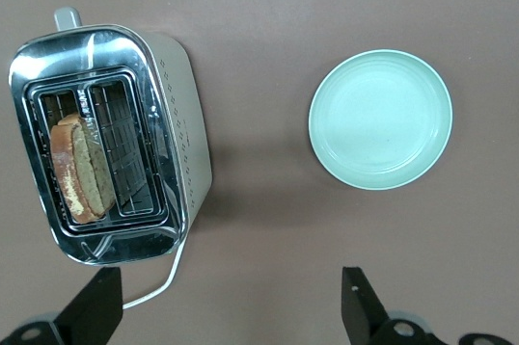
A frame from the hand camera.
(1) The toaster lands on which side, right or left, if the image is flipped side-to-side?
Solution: right
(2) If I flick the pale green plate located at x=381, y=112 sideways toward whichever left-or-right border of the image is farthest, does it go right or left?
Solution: left
